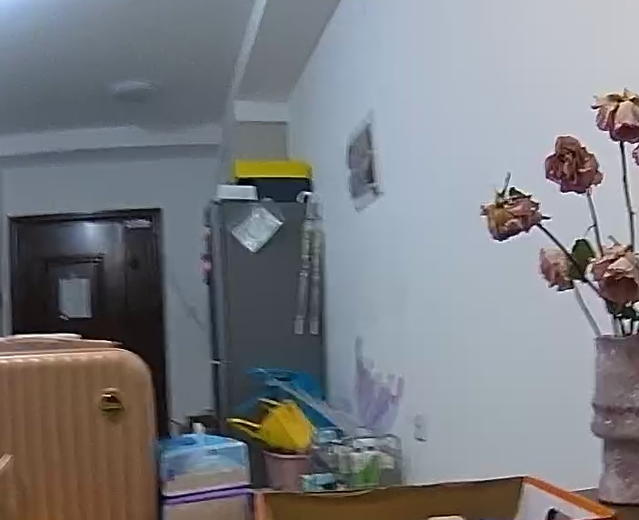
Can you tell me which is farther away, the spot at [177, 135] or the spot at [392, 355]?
the spot at [177, 135]

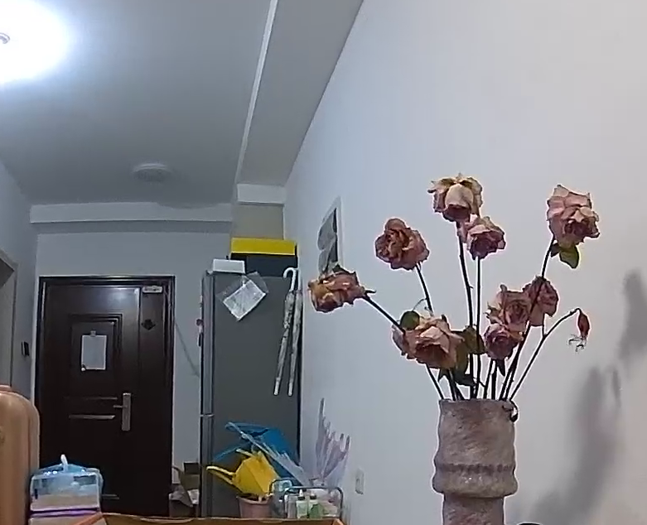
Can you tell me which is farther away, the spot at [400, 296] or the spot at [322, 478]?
the spot at [322, 478]

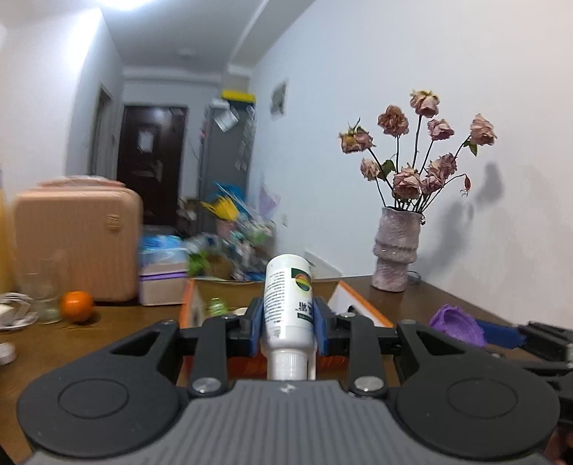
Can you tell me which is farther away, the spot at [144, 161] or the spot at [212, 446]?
the spot at [144, 161]

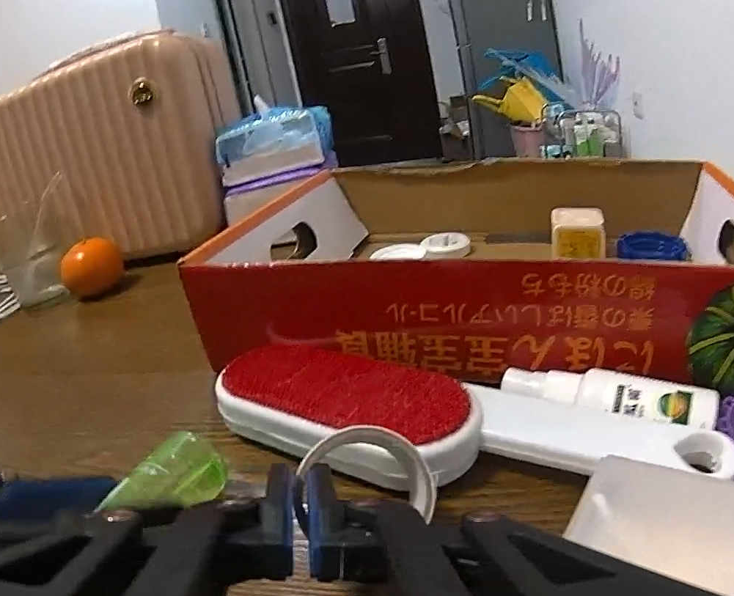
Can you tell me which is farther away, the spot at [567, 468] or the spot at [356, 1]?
the spot at [356, 1]

